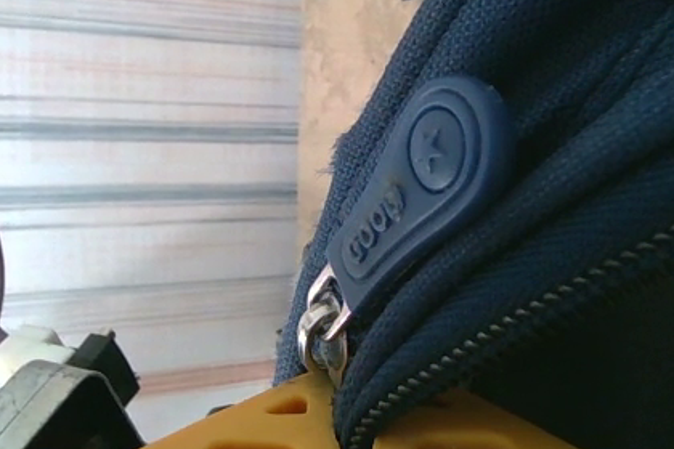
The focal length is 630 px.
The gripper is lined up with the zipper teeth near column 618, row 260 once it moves 0.023 m to the right and 0.040 m up.
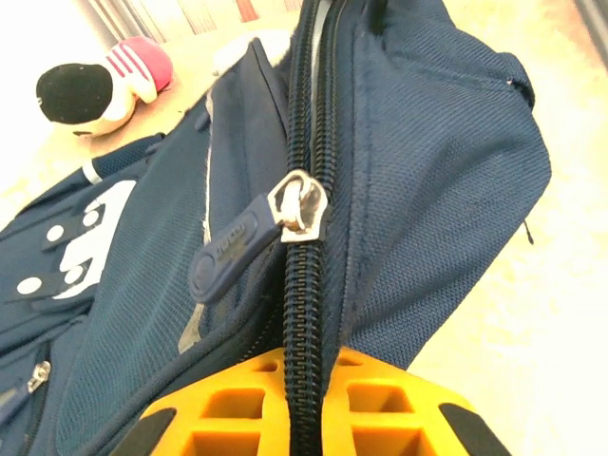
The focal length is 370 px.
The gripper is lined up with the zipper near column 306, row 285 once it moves 0.001 m to the left and 0.029 m up.
